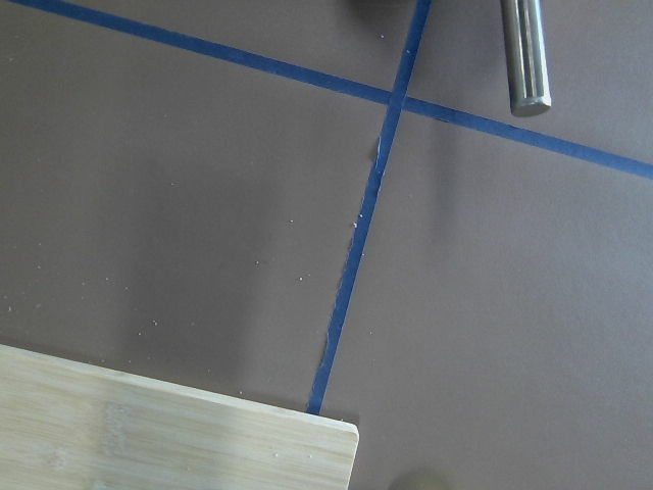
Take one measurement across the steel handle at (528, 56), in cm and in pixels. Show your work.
Physical size ≈ 1.8 cm
Opposite edges: (507, 59), (545, 55)
Apparent size = √((545 - 507)² + (59 - 55)²) = 38 px
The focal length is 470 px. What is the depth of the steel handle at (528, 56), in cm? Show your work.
Distance from the camera = focal length · physical size / apparent size = 470 · 1.8 / 38 = 22.3 cm
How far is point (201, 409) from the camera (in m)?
0.335
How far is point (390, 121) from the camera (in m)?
0.343
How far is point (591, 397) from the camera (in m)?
0.357
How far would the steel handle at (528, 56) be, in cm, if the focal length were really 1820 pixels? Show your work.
Distance from the camera = focal length · physical size / apparent size = 1820 · 1.8 / 38 = 86.2 cm
